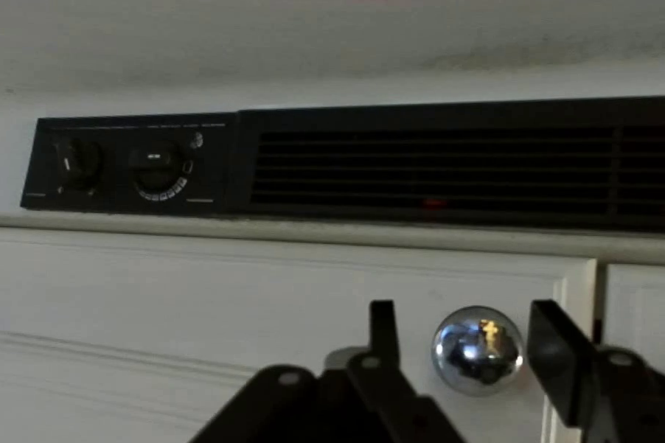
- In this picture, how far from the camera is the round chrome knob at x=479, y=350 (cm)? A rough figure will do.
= 19
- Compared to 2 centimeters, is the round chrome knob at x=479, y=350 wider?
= Yes
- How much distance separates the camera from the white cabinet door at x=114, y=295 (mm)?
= 270
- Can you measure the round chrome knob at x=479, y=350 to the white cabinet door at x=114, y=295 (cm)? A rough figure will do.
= 18
